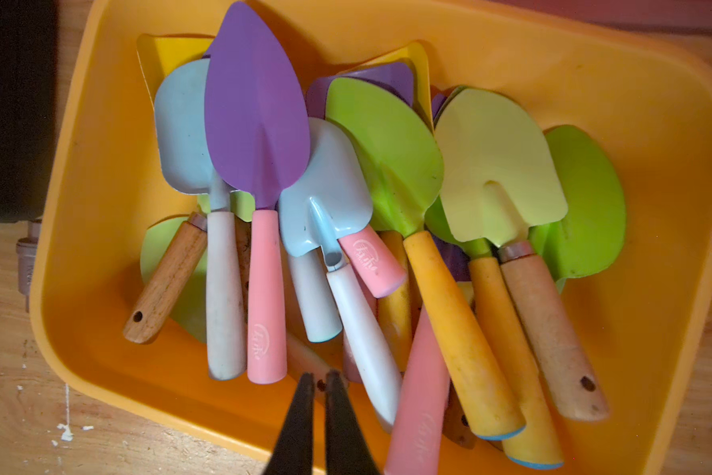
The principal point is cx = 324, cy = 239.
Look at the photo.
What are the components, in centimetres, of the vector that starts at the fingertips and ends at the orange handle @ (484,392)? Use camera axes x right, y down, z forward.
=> (7.9, 2.0, 3.4)
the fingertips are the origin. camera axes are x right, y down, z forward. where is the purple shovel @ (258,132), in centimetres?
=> (-3.8, -10.7, 6.6)
